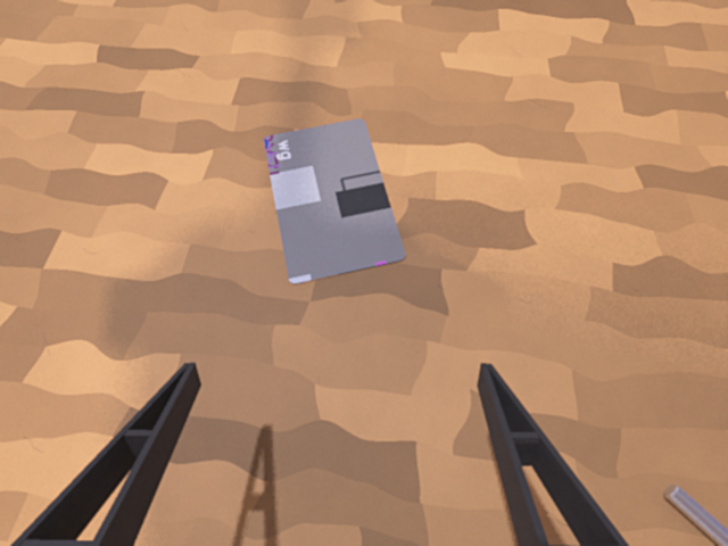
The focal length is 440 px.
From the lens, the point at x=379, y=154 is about 22.4 centimetres away.
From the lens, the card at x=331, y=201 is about 21.1 centimetres away.
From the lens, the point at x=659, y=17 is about 26.3 centimetres away.
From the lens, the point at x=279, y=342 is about 18.4 centimetres away.
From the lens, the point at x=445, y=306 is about 19.0 centimetres away.
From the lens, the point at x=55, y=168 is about 22.2 centimetres away.
